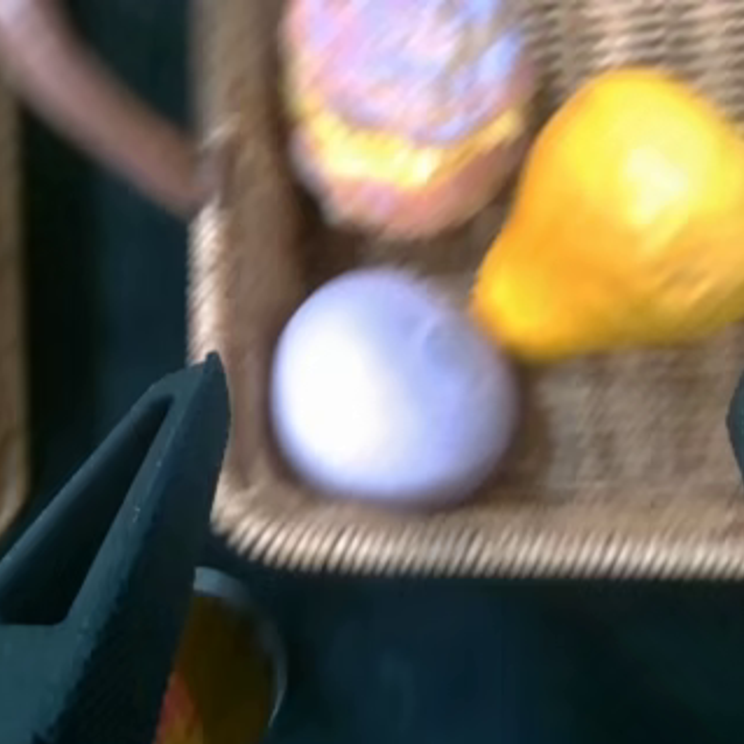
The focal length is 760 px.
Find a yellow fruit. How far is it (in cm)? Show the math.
Pixel: (647, 248)
Opposite edges: (515, 350), (736, 129)
Size in the image = sqrt((736 - 515)**2 + (350 - 129)**2) = 313 px
Real size ~ 7.8 cm
Distance = focal length * real size / size in the image = 760 * 7.8 / 313 = 18.9 cm
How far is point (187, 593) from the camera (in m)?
0.108
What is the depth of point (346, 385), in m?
0.196
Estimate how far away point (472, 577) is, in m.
0.250
